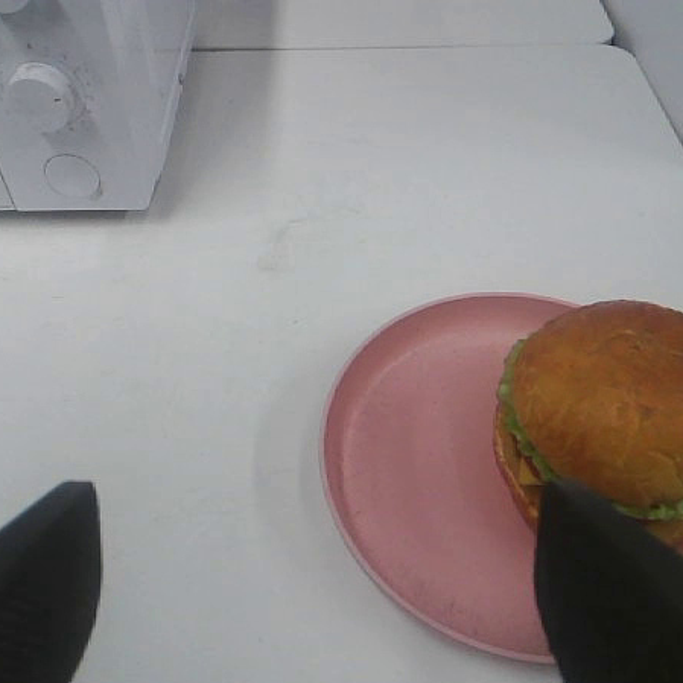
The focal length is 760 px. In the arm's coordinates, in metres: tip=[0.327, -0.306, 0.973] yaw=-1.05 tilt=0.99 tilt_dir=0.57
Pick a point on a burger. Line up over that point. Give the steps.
Burger: at (627, 419)
Spot straight below the gripper: below the image
Gap right in the image: about 0.114 m
Gap up in the image: about 0.104 m
Image right, in the arm's axes = (cos(yaw), sin(yaw)) = (cos(-1.05), sin(-1.05)) = (0.498, -0.867)
Image up, in the arm's axes = (-sin(yaw), cos(yaw)) = (0.867, 0.498)
Move = gap right * image right + gap up * image up = 0.114 * (0.498, -0.867) + 0.104 * (0.867, 0.498) = (0.147, -0.047) m
New position = tip + move = (0.327, -0.306) + (0.147, -0.047) = (0.474, -0.353) m
Distance to move = sqrt(0.147^2 + (-0.047)^2) = 0.154 m
Lined up already (within 0.02 m)? 0.154 >= 0.02, so no
